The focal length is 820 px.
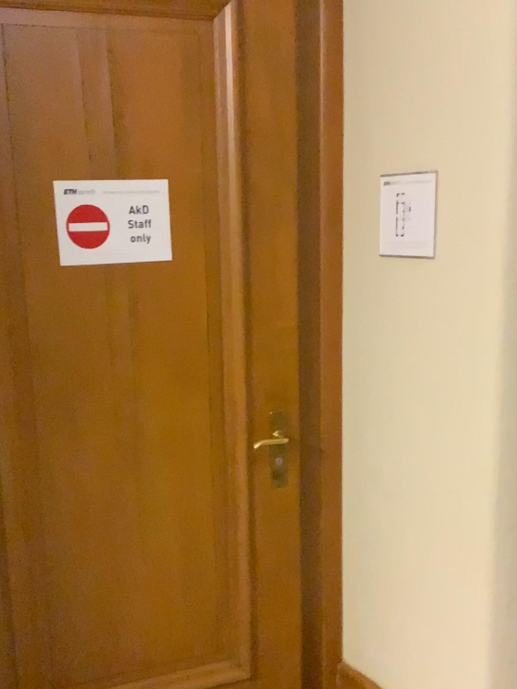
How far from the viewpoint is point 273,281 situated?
2.37 meters

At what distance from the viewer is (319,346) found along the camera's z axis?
244cm

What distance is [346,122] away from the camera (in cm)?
236

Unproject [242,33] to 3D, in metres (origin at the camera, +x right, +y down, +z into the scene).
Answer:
(-0.04, -0.83, 2.22)

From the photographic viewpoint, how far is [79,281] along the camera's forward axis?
214 centimetres

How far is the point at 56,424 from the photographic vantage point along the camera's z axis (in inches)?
85.2

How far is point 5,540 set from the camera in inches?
84.5

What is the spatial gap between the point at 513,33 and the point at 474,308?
622 millimetres

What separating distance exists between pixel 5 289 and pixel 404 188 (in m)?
1.07

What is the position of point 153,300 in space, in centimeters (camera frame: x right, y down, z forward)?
(-29, -12, 222)

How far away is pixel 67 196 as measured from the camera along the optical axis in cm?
209

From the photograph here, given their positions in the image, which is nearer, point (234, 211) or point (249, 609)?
point (234, 211)

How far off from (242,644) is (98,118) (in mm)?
1581

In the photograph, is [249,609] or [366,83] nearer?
[366,83]

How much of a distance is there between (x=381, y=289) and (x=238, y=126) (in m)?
0.60

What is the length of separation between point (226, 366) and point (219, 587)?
2.21 ft

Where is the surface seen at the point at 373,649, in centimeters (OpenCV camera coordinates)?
(36, 94, 249)

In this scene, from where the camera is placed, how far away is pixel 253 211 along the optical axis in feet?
7.56

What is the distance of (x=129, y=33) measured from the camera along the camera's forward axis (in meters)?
2.11

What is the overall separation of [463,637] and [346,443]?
0.66m
